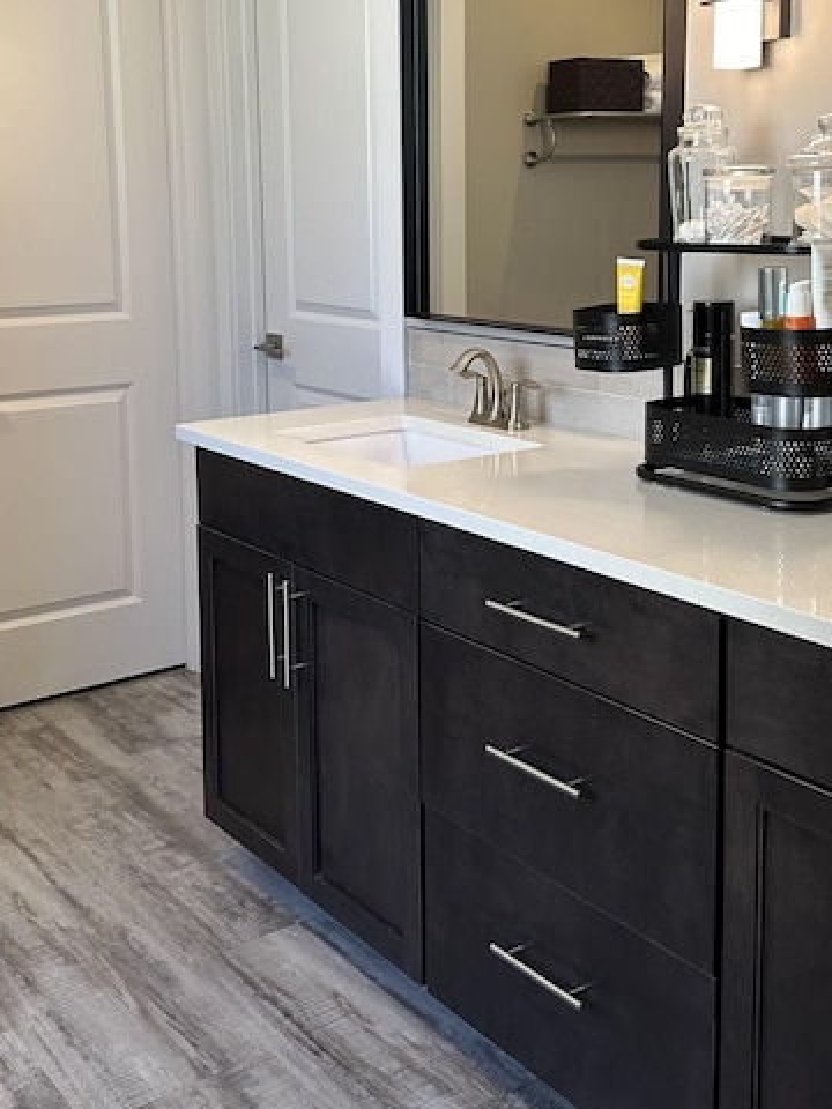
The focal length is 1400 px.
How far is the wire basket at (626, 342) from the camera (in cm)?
230.9
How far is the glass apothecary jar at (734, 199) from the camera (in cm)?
214.3
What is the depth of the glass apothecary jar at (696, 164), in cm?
222.7
